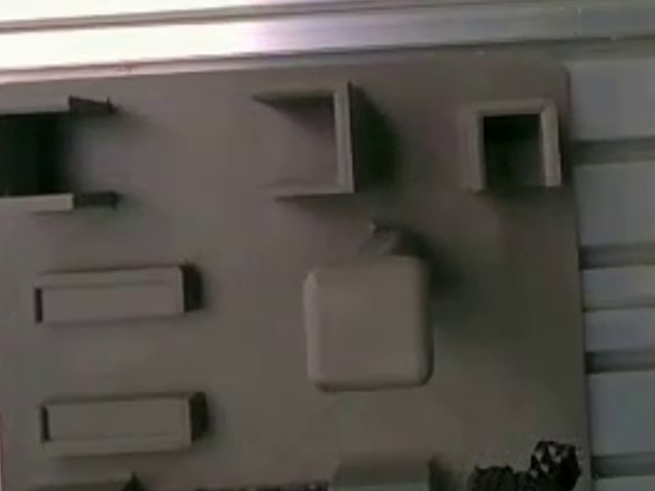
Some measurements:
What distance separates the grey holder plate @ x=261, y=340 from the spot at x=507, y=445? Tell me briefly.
Between the grey holder plate @ x=261, y=340 and the spot at x=507, y=445, the distance is 9.9 cm.
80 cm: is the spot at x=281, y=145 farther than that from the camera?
No
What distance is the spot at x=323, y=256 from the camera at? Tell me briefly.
The estimated depth of the spot at x=323, y=256 from the camera is 37.0 cm.
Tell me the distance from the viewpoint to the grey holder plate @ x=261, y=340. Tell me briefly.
From where the picture was taken, the grey holder plate @ x=261, y=340 is about 37.5 cm away.
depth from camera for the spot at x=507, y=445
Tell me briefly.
The spot at x=507, y=445 lies at roughly 37.1 cm from the camera.
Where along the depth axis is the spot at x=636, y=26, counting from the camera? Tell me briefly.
Along the camera's viewing axis, the spot at x=636, y=26 is 35.6 cm out.
